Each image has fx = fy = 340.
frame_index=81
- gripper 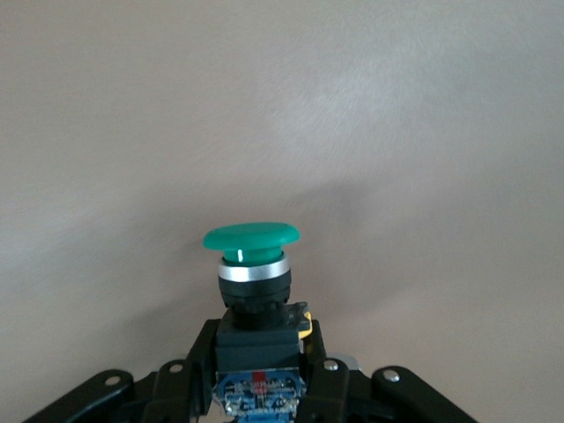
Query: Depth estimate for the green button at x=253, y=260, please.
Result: Roughly 13.0 centimetres
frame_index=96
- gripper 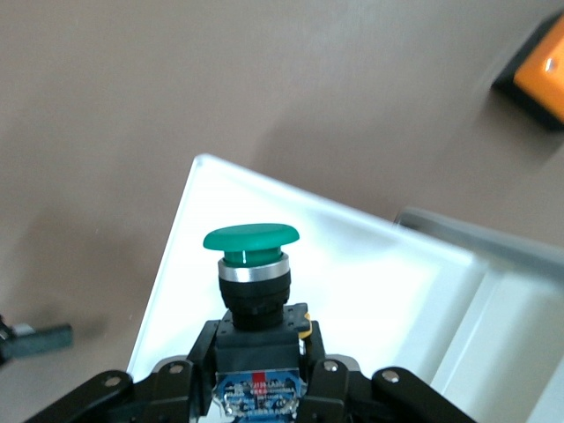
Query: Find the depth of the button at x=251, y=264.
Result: Roughly 13.0 centimetres
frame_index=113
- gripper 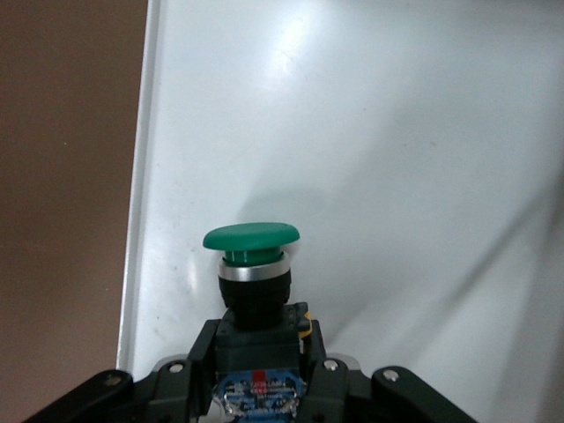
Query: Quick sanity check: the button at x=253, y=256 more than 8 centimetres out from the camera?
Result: Yes
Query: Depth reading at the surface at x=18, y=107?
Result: Roughly 24.2 centimetres
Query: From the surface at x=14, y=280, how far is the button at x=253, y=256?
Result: Roughly 24.0 centimetres
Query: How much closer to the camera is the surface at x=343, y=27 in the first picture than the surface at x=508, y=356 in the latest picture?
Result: 4.3 centimetres
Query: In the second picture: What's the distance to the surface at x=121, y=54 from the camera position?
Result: Roughly 31.0 centimetres
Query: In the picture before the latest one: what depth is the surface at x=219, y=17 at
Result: Roughly 30.3 centimetres
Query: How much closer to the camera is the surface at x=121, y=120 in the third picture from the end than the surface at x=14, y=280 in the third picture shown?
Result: 8.0 centimetres
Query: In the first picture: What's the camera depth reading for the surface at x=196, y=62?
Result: Roughly 18.2 centimetres
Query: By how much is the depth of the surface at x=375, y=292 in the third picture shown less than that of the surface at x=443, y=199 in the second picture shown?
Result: 10.5 centimetres
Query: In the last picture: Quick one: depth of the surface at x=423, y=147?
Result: Roughly 20.8 centimetres
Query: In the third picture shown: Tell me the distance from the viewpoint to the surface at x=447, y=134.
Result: Roughly 20.6 centimetres
